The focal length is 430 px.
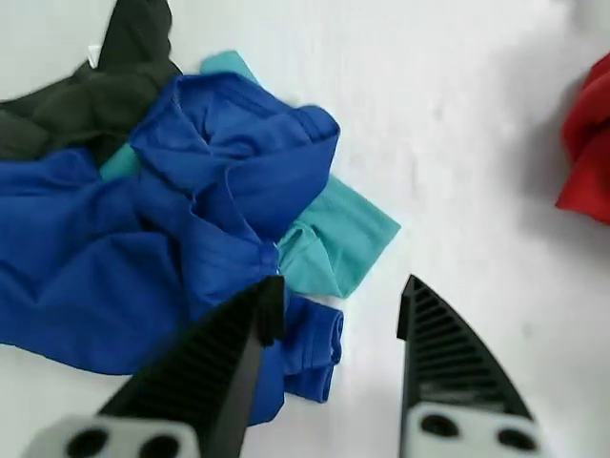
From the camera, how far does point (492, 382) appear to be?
8.6 centimetres

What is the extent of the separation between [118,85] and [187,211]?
0.117 metres

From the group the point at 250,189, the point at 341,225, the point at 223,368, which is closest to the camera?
the point at 223,368

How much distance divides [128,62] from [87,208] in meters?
0.102

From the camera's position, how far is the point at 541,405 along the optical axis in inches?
9.85

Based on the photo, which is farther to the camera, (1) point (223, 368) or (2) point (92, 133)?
(2) point (92, 133)

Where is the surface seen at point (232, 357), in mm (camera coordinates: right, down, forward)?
(-16, 29, 97)

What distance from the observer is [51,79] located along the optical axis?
333 mm

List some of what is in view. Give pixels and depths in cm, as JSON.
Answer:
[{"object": "blue shirt", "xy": [144, 248], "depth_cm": 25.2}, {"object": "teal shirt", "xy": [343, 230], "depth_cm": 27.0}, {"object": "black shirt", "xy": [96, 106], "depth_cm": 27.8}]

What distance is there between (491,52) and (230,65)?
0.162 meters

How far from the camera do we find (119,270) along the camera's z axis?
256mm

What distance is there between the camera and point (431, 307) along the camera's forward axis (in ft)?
0.374

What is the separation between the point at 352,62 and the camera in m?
0.278

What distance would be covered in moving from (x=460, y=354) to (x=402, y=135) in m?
0.197

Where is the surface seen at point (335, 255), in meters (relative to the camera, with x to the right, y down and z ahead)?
(0.020, 0.016, 0.271)

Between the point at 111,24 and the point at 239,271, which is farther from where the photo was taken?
the point at 111,24

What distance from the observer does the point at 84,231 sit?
25.7cm

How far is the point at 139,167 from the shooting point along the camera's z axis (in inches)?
10.73
